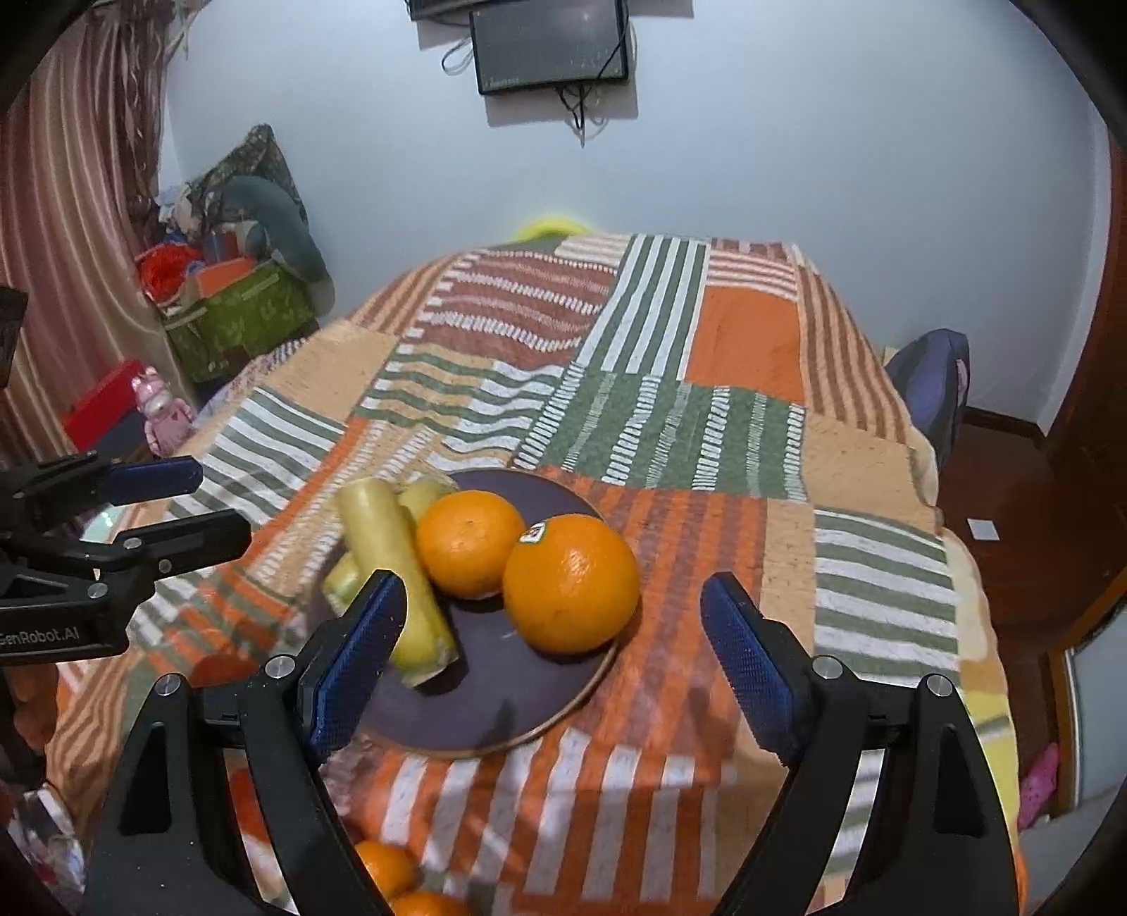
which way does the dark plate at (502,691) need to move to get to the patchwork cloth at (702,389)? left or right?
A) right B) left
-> A)
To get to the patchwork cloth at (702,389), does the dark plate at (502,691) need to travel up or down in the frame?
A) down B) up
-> B)
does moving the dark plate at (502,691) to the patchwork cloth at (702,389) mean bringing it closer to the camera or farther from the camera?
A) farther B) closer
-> A)
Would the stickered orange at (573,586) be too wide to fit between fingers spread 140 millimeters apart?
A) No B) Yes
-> A)
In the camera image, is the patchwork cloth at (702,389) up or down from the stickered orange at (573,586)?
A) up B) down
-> A)
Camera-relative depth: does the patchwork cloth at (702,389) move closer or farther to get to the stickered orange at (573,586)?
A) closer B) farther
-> A)
